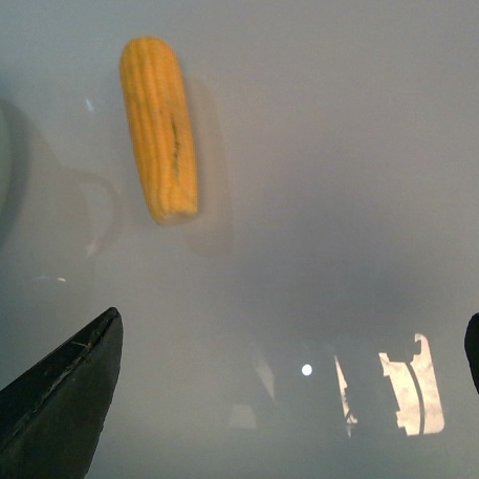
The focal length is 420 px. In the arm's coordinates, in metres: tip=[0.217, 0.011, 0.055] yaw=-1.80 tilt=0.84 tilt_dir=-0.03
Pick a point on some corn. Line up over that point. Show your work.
Corn: pixel (155, 101)
Going straight down, the gripper lands at: (332, 347)
Error right in the picture ≈ -0.124 m
Error up in the picture ≈ 0.180 m
Picture right, in the arm's axes = (cos(yaw), sin(yaw)) = (cos(-1.80), sin(-1.80)) = (-0.227, -0.974)
Picture up, in the arm's axes = (-sin(yaw), cos(yaw)) = (0.974, -0.227)
Move = error right * picture right + error up * picture up = -0.124 * (-0.227, -0.974) + 0.180 * (0.974, -0.227) = (0.203, 0.080) m
Goal = tip + move = (0.217, 0.011) + (0.203, 0.080) = (0.420, 0.091) m
Distance to move = sqrt(0.203^2 + 0.080^2) = 0.218 m
Lined up before the move (within 0.02 m)? 0.218 >= 0.02, so no
